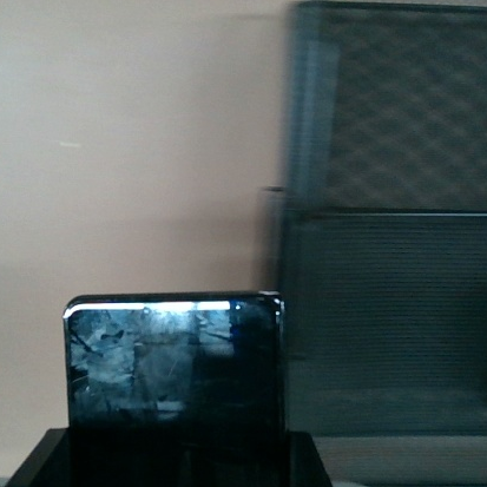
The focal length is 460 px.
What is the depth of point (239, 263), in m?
0.389
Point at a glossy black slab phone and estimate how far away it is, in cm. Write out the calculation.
Location: (177, 385)
Endpoints: (72, 432), (282, 427)
Apparent size = √((282 − 72)² + (432 − 427)²) = 210 px
Real size ≈ 6.6 cm
Distance from the camera = focal length × real size / apparent size = 460 × 6.6 / 210 = 14.5 cm
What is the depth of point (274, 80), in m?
0.349
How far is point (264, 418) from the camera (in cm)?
14.1
